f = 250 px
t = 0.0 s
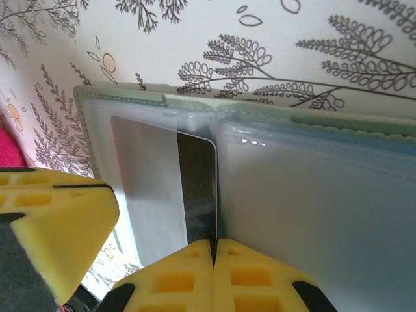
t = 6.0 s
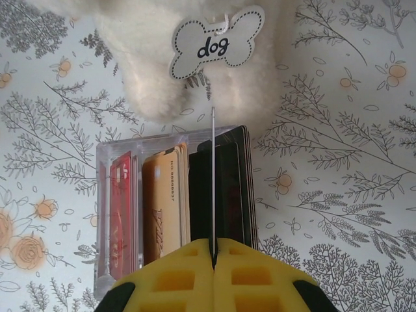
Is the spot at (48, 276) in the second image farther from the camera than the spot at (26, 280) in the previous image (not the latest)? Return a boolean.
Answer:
True
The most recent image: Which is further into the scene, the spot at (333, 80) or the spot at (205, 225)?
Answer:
spot at (333, 80)
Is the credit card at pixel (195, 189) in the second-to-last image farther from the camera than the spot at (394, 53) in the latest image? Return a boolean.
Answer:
False
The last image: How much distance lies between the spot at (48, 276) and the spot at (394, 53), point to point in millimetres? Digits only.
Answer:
346
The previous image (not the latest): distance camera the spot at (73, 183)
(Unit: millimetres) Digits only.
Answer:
104
